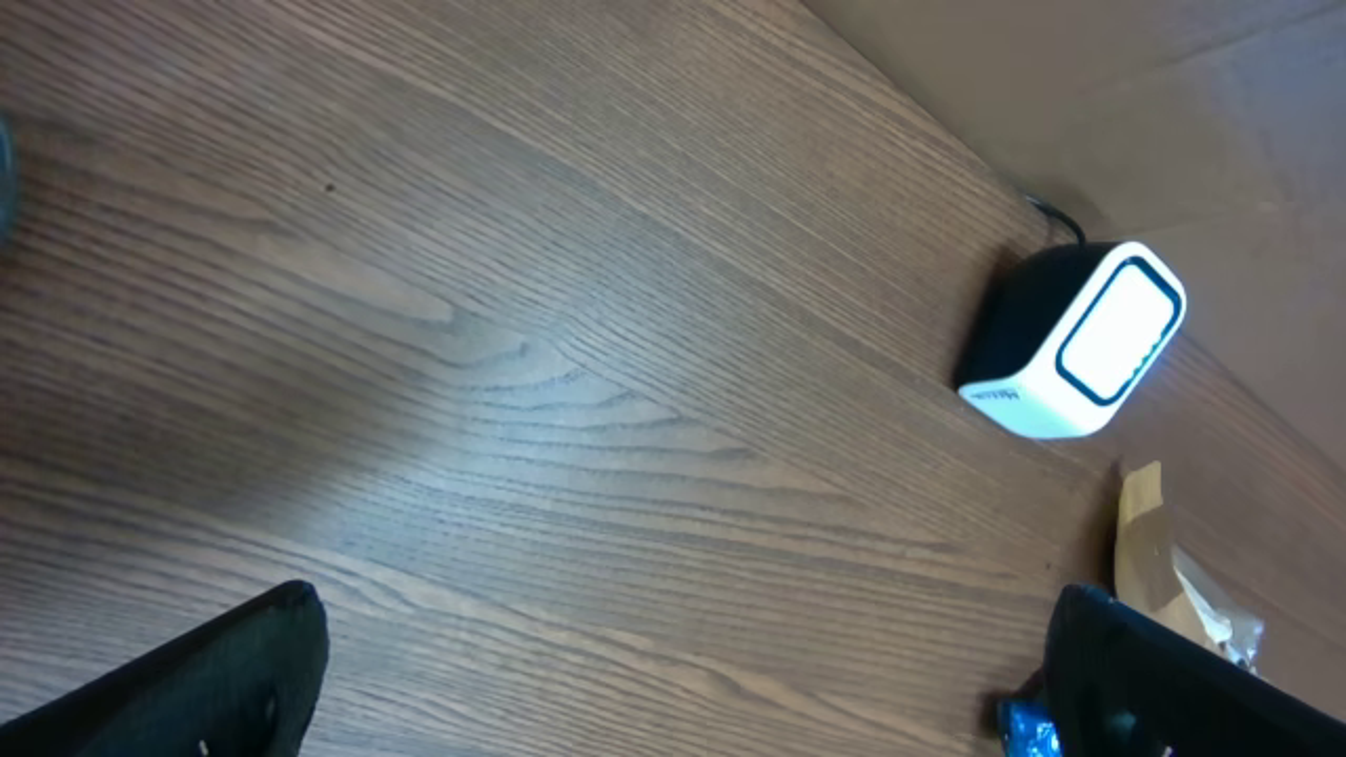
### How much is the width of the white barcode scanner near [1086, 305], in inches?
4.2

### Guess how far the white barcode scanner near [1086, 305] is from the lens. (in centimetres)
41.1

